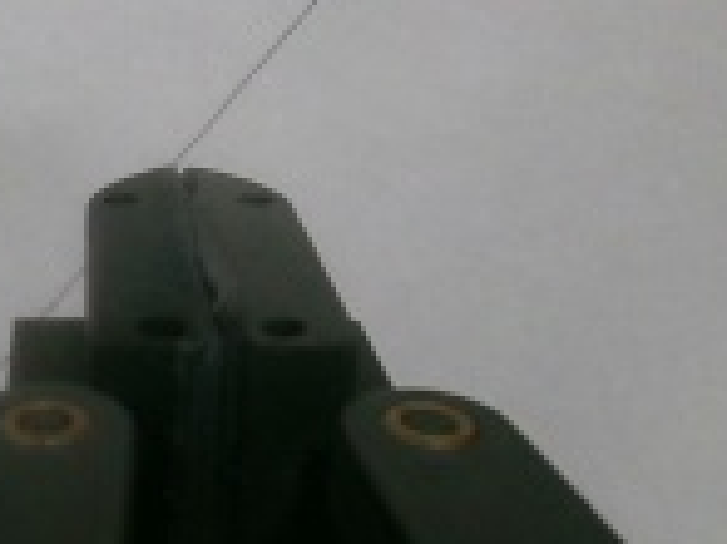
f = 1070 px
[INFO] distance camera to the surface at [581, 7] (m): 0.156
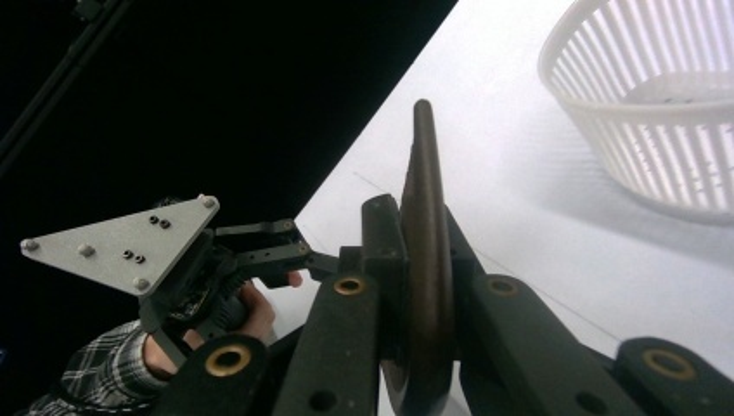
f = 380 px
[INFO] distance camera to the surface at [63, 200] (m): 0.868
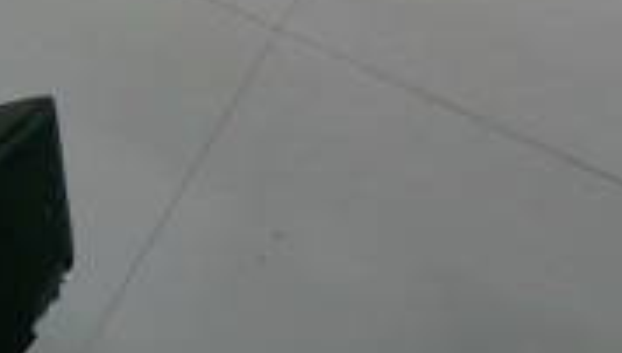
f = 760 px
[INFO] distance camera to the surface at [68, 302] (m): 0.179
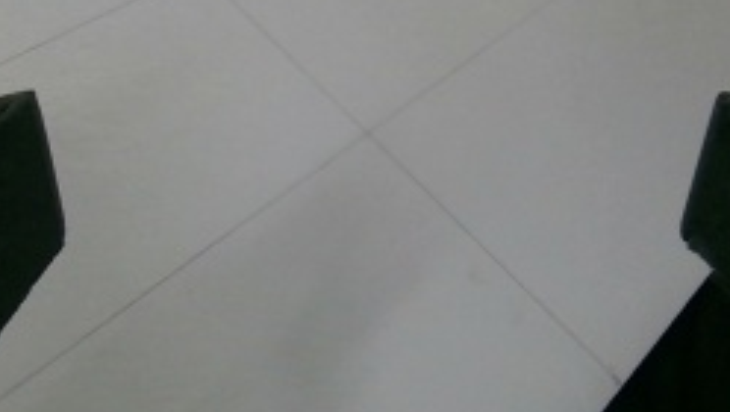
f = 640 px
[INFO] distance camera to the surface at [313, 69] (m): 0.221
